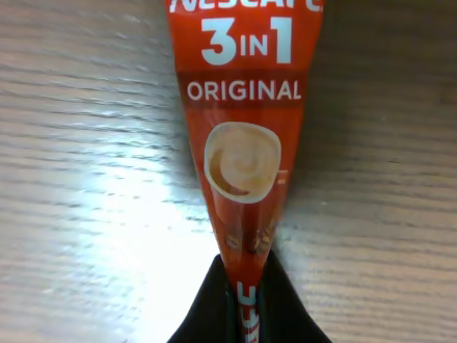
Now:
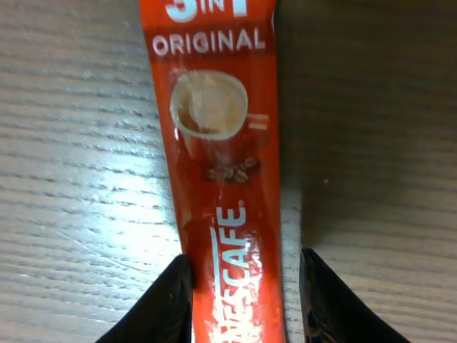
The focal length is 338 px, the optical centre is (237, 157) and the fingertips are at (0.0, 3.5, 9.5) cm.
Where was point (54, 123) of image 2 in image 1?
[77, 154]
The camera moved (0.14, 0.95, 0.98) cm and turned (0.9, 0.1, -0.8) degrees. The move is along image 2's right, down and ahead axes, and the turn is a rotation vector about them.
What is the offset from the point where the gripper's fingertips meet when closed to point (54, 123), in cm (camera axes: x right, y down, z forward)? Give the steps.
Match in image 1: (77, 154)
Lens distortion: small
Without the rotation = (77, 154) rotated by (-0.9, -0.1, 0.8) degrees = (76, 157)
Disparity in y = 157 − 123 = 34 px
Pixels from centre = 157 − 157 = 0 px
Depth = (focal length × move down − pixels from centre × move ahead) / disparity = (338 × 0.95 − 0 × 0.98) / 34 = (321.1 − 0) / 34 = 321.1 / 34 = 9.4 cm
Right of the camera = (x − centre x) × depth / focal length = (54 − 237) × 9.4 / 338 = -5.1 cm
Down from the camera = (y − centre y) × depth / focal length = (123 − 157) × 9.4 / 338 = -0.9 cm
Offset = (right, down, depth) − fingertips = (-5.1, -0.9, 9.4) − (0.0, 3.5, 9.5) = (-5.1, -4.4, -0.1) cm
Is that point where the fingertips would close? no
